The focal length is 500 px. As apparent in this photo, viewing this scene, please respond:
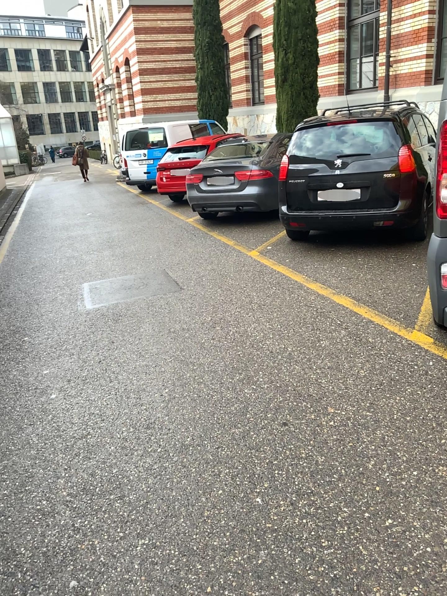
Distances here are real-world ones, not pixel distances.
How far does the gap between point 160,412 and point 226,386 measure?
46 cm

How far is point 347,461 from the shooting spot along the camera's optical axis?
2367 millimetres

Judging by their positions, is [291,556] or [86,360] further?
[86,360]

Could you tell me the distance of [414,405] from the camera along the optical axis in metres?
2.75

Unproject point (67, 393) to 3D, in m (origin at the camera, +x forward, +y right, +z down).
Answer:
(3.31, -1.03, 0.68)

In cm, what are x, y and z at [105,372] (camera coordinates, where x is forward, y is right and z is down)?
(354, -84, 58)

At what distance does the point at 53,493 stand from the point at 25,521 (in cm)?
18

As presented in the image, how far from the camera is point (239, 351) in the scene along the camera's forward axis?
12.0ft

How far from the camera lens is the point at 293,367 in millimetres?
3322

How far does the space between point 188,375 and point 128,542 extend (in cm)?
144

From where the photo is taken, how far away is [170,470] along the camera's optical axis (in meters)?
2.43

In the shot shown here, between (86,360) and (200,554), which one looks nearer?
(200,554)

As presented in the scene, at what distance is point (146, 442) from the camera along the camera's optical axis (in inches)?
105

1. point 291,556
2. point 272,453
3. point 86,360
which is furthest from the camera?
point 86,360

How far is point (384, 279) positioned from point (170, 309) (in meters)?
2.09

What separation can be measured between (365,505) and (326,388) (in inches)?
38.7

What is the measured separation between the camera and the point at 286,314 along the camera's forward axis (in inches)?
167

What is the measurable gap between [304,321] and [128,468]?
80.5 inches

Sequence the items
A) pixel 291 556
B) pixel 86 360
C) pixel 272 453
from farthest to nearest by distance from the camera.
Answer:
pixel 86 360
pixel 272 453
pixel 291 556

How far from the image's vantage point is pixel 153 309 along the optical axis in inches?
185

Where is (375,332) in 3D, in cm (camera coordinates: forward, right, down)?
(372, 114, 31)

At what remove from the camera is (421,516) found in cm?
201

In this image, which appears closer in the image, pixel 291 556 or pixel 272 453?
pixel 291 556
